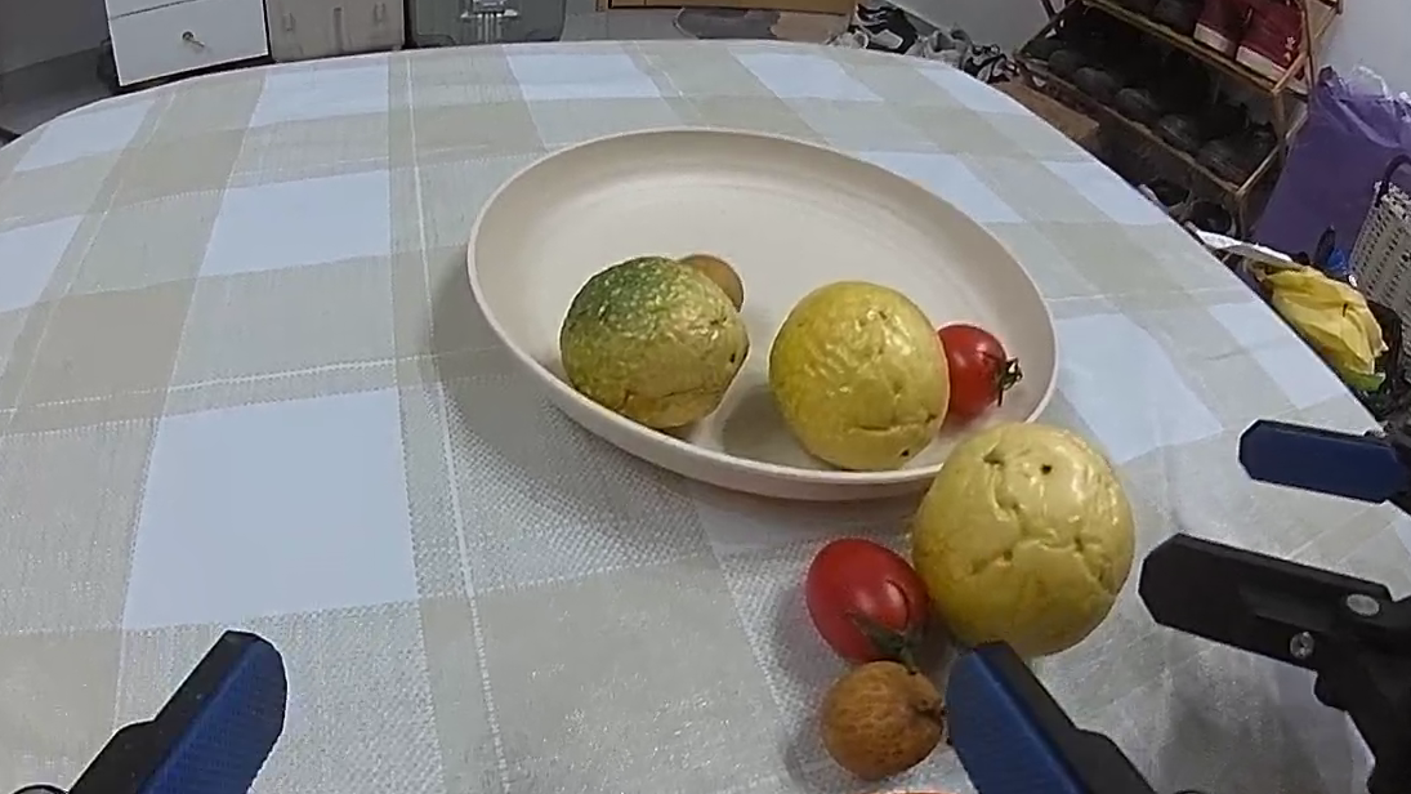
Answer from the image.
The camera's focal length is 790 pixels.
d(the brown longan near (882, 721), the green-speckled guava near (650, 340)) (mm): 102
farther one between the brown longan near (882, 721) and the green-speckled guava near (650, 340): green-speckled guava
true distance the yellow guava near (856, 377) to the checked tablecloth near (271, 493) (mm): 154
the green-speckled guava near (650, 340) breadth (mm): 45
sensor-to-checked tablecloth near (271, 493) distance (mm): 198
